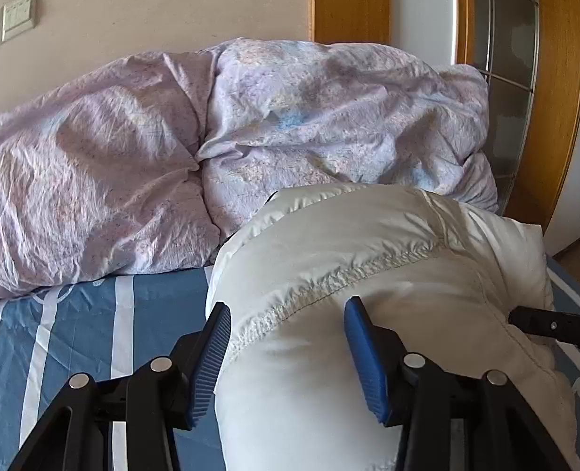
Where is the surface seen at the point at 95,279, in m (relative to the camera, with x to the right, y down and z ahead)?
(-0.276, 0.063, 0.342)

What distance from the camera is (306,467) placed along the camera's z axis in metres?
0.08

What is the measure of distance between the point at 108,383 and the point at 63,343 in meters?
0.31

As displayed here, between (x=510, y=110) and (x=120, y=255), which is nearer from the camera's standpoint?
(x=120, y=255)

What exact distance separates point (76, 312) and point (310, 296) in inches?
13.90

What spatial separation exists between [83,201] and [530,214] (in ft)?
5.83

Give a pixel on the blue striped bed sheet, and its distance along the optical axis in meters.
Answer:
[54, 343], 0.256 meters

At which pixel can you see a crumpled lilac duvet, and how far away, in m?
[196,154], 0.399 m

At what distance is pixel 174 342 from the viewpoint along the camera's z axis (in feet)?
0.93

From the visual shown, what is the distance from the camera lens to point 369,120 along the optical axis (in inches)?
15.37

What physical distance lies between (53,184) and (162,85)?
0.677ft

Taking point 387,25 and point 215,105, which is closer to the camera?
point 215,105

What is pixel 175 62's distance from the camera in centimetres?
33.7

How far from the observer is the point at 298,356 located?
112mm

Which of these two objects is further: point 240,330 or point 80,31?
point 80,31

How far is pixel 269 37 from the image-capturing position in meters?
0.42

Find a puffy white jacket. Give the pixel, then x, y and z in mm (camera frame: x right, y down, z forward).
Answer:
(361,248), at (35, 7, 142)

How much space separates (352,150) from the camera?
39.9 centimetres

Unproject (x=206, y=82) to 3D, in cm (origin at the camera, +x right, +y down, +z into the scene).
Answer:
(-12.3, -22.6, 37.4)

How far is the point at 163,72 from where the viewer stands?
0.34 m
